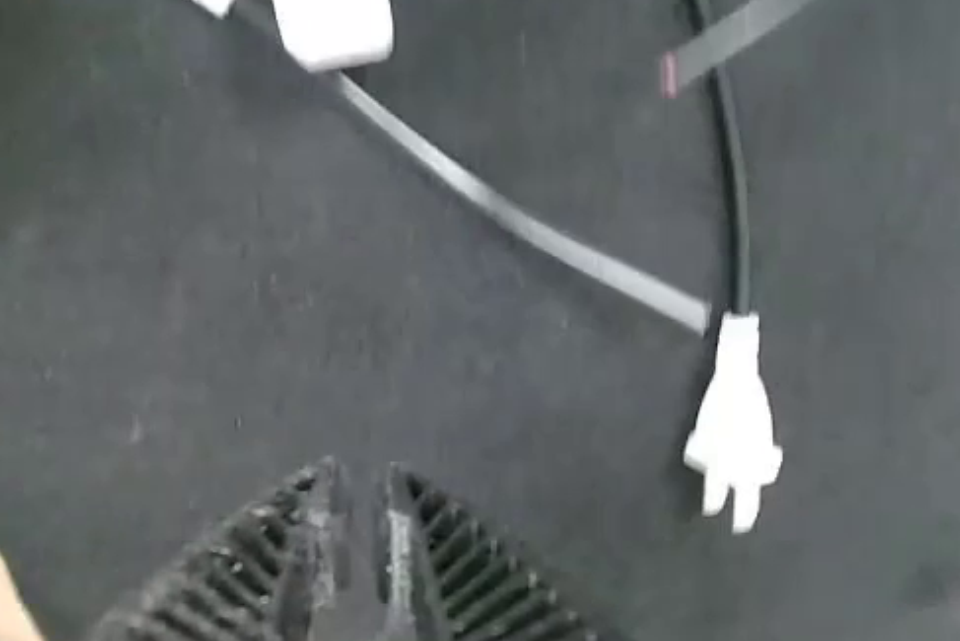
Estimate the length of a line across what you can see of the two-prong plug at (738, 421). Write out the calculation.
Physical span ≈ 2.0 cm
Endpoints: (699, 410), (773, 431)
Span in pixels = √((773 − 699)² + (431 − 410)²) = 77 px
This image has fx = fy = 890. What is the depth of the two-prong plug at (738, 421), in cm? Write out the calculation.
Depth = focal length × physical span ÷ span in pixels = 890 × 2.0 ÷ 77 = 23.1 cm
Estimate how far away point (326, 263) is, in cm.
21.8
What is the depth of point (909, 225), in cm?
22.4
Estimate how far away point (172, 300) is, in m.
0.219
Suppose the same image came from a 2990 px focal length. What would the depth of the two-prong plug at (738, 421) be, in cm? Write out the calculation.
Depth = focal length × physical span ÷ span in pixels = 2990 × 2.0 ÷ 77 = 77.7 cm
